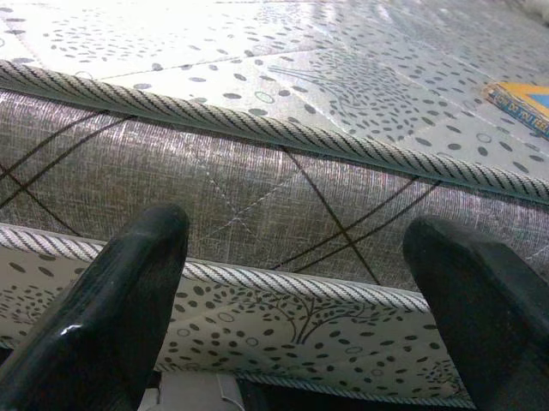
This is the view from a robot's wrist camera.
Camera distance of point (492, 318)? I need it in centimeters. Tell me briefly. Point (492, 318) appears at a camera distance of 6.6 cm.
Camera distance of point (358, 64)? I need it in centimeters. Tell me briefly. Point (358, 64) appears at a camera distance of 24.7 cm.
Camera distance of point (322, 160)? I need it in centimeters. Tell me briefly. Point (322, 160) appears at a camera distance of 16.1 cm.
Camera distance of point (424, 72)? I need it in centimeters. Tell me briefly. Point (424, 72) appears at a camera distance of 26.7 cm.
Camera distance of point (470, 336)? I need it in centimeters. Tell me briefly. Point (470, 336) appears at a camera distance of 7.3 cm.
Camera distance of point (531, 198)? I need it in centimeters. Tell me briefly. Point (531, 198) appears at a camera distance of 17.1 cm.
